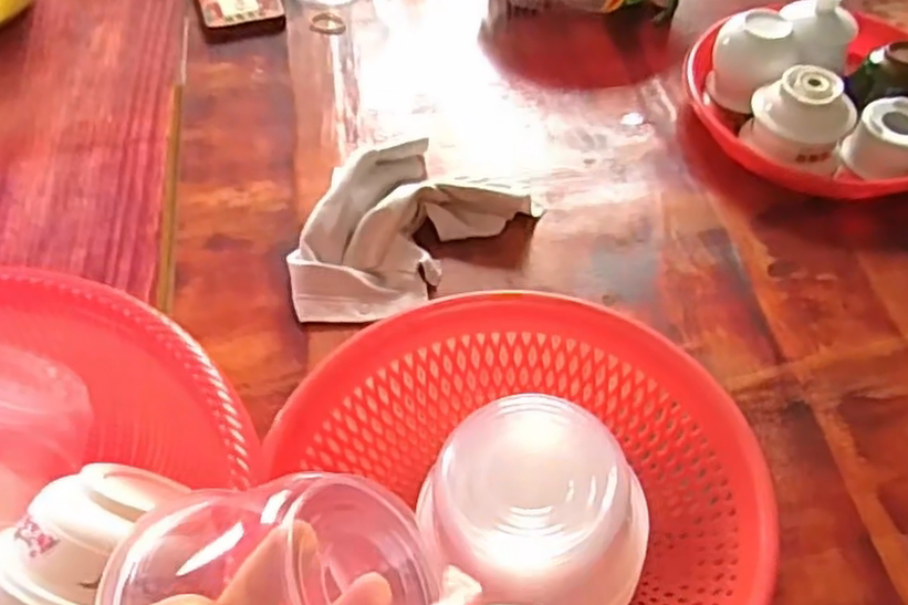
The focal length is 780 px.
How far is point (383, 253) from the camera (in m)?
0.564
